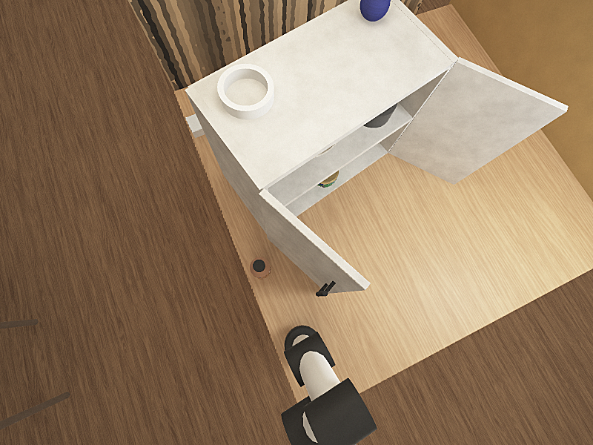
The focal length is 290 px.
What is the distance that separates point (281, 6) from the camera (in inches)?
38.80

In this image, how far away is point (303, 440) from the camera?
0.44 metres

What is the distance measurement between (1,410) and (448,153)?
6.831ft

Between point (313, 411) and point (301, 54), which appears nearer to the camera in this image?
point (313, 411)

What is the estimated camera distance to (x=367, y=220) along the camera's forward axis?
0.85m

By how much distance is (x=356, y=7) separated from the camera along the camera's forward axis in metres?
0.58

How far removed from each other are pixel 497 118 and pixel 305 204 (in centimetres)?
49.7

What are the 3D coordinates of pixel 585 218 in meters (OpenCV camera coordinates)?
(0.909, -0.013, 0.898)

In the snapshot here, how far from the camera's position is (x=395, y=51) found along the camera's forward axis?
1.831ft

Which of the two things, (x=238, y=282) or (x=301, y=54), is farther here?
(x=238, y=282)

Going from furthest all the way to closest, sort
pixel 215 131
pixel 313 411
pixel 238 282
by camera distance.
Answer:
pixel 238 282, pixel 215 131, pixel 313 411

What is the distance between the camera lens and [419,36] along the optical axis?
571 mm

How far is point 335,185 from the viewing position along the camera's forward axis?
861 mm

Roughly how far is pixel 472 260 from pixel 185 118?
961 mm

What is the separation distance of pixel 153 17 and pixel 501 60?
1.16 metres

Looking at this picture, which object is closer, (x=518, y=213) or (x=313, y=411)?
(x=313, y=411)

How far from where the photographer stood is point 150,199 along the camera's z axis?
61.44 inches

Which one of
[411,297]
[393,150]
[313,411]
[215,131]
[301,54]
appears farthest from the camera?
[393,150]

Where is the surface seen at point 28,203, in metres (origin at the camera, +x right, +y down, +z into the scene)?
(-1.426, -0.101, 1.518)

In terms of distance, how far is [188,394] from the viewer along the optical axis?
52.48 inches

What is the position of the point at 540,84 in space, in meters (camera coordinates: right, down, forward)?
(0.790, -0.446, 0.926)

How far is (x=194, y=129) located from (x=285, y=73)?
440 mm

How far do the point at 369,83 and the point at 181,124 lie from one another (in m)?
1.45
